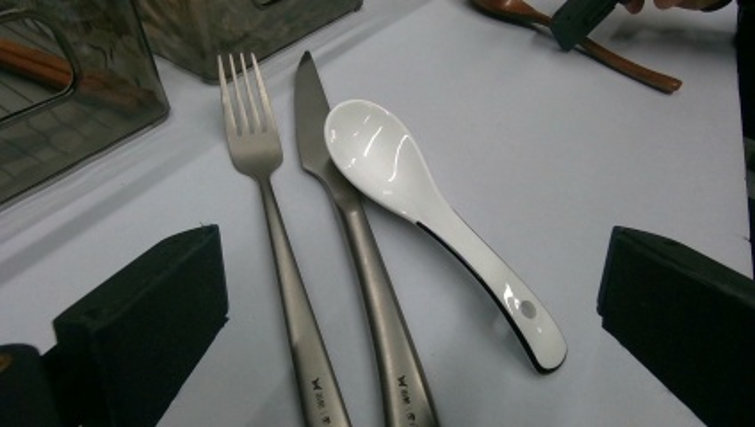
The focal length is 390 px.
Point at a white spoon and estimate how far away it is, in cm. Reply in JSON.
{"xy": [376, 155], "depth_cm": 16.9}
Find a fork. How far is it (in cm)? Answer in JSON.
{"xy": [255, 150], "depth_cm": 18.0}
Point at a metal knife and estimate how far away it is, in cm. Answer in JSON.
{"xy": [406, 399], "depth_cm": 11.7}
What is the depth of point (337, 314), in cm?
13.7
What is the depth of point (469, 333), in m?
0.14
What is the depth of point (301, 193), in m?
0.17
